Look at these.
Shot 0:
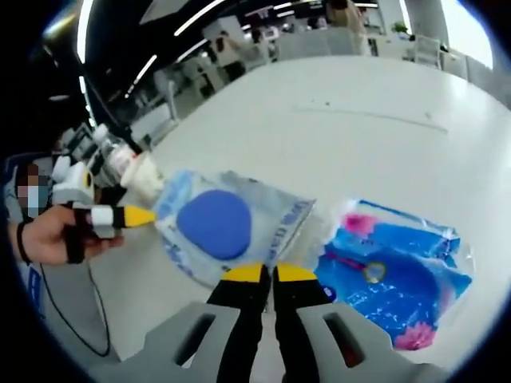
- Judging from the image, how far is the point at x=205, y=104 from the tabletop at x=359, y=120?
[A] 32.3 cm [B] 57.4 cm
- B
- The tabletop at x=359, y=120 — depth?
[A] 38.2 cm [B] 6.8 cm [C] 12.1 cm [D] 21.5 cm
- D
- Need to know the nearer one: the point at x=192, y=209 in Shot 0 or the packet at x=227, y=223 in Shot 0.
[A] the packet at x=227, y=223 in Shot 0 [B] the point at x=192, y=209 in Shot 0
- A
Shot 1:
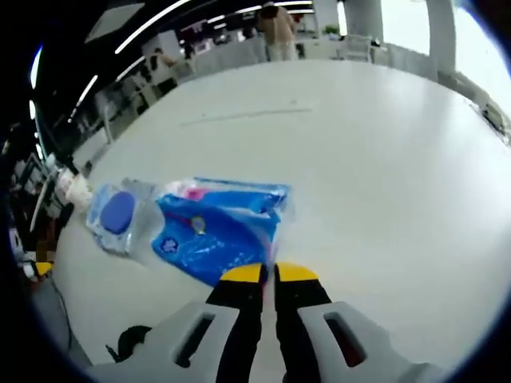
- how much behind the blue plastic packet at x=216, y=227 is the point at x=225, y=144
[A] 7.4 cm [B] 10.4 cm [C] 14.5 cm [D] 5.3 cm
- B
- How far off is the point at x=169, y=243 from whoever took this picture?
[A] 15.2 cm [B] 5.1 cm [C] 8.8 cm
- A
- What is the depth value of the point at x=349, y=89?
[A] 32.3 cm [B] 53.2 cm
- A
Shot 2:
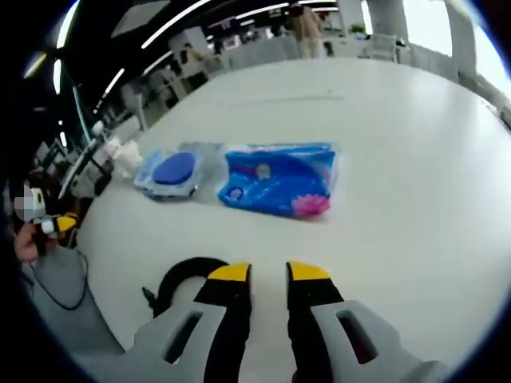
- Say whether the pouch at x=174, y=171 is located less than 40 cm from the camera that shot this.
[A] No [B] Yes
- B
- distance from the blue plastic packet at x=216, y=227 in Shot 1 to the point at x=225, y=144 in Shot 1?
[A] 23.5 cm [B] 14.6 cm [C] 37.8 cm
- B
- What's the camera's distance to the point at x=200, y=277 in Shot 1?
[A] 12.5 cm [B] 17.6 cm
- A
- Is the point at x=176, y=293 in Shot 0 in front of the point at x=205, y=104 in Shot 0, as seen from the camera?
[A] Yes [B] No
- A
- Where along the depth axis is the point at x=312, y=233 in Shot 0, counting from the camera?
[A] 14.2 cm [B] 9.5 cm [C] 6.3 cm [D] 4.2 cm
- A
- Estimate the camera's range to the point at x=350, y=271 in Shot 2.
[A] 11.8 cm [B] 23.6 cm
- A
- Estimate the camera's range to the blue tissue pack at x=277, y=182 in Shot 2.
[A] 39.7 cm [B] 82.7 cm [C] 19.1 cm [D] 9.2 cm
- C
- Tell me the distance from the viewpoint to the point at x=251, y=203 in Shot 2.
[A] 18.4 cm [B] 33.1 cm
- A
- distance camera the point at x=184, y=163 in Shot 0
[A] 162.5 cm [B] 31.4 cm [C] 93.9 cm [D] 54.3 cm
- B
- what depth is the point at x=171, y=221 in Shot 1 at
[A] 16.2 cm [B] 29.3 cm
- A
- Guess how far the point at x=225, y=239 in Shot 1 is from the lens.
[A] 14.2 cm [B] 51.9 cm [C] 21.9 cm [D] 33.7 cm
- A
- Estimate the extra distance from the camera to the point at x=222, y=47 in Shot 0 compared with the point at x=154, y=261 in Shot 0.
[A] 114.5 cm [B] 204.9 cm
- B
